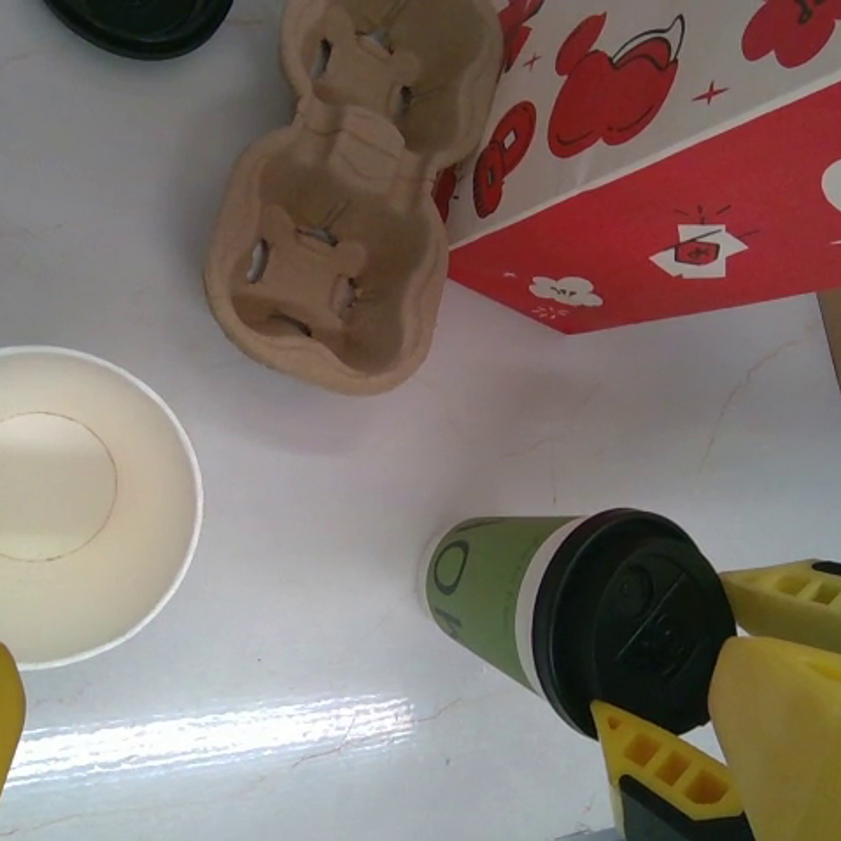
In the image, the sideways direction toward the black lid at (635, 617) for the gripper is right.
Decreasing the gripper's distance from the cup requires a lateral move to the right.
